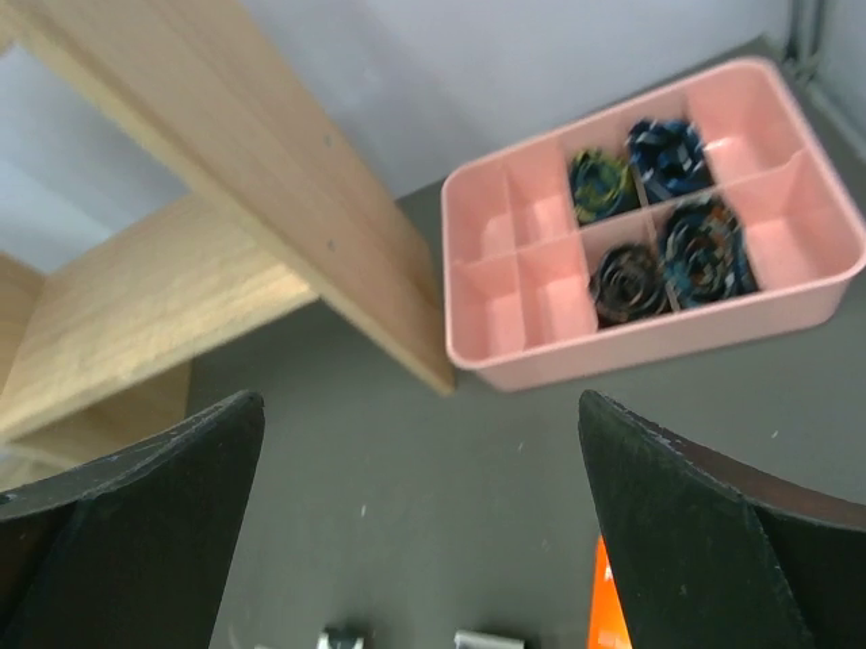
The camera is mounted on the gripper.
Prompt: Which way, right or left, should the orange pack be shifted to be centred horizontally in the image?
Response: Left

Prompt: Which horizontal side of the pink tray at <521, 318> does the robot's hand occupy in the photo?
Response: Left

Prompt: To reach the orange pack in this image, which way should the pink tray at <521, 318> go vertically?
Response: Down

